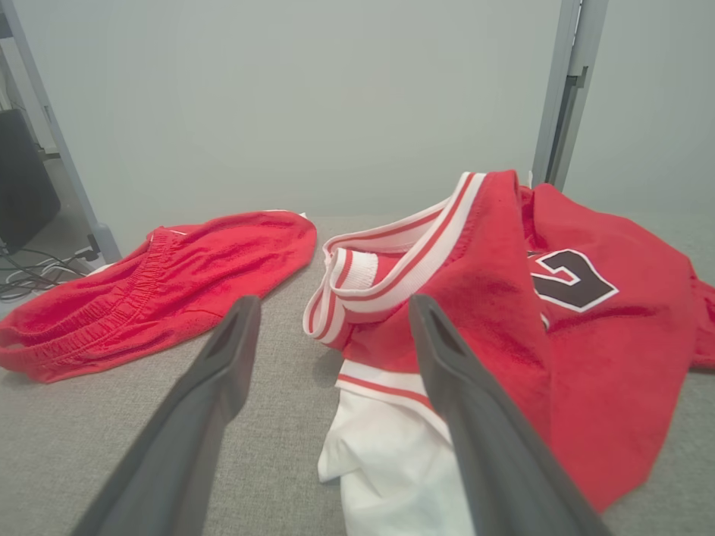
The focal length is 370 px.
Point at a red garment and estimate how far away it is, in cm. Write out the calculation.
Location: (127, 311)
Edges: (20, 371), (296, 214)
Span in the image = √((296 − 20)² + (371 − 214)²) = 318 px
Actual span ≈ 26.0 cm
Depth = focal length × actual span / span in the image = 370 × 26.0 / 318 = 30.3 cm
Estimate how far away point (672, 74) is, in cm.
61.5
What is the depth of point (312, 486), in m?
0.188
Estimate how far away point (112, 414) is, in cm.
23.2
